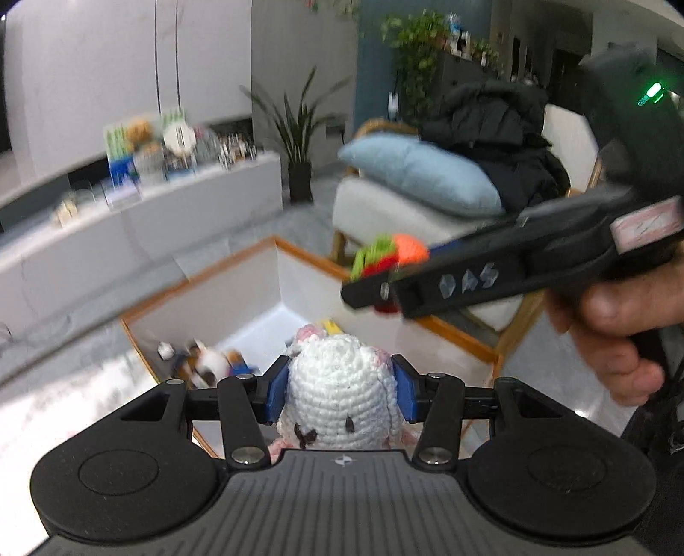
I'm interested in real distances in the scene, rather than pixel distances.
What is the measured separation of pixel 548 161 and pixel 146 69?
1.487 meters

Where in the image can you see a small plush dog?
(210,363)

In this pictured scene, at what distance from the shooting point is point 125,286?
1039 mm

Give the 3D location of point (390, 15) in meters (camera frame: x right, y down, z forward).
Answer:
(0.291, -1.740, 1.472)

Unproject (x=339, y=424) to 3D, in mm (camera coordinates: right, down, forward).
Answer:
(-2, 50, 110)

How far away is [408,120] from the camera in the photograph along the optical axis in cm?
195.4

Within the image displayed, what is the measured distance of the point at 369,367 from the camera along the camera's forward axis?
0.394 feet

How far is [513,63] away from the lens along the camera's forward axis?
227.9 cm

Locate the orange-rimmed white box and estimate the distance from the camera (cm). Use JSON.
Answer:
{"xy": [205, 273], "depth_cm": 31.6}

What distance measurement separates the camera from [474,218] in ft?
2.124

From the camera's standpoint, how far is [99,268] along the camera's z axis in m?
0.968

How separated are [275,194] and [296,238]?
27.7 centimetres

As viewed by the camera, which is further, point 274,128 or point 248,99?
point 274,128

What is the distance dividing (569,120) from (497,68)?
197.9 cm

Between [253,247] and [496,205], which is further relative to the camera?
[496,205]

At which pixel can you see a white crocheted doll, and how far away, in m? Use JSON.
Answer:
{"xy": [342, 398], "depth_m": 0.111}

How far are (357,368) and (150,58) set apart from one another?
1.480 m

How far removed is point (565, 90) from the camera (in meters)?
2.356

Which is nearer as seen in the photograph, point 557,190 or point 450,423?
point 450,423

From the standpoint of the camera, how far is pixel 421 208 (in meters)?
0.684
